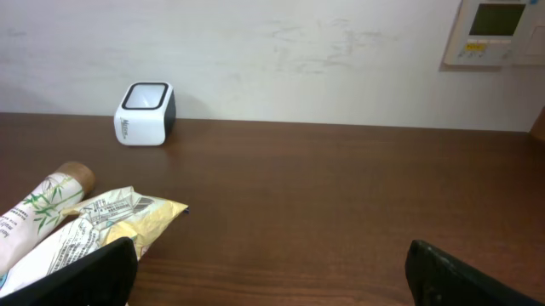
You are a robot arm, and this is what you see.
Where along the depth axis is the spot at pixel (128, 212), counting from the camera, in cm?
26.7 cm
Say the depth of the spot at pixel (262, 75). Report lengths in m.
0.567 m
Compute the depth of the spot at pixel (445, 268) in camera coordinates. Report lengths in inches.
2.9 in
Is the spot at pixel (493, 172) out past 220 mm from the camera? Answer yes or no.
yes
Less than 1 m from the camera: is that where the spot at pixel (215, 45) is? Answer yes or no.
yes
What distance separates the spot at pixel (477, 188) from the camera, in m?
0.425 m
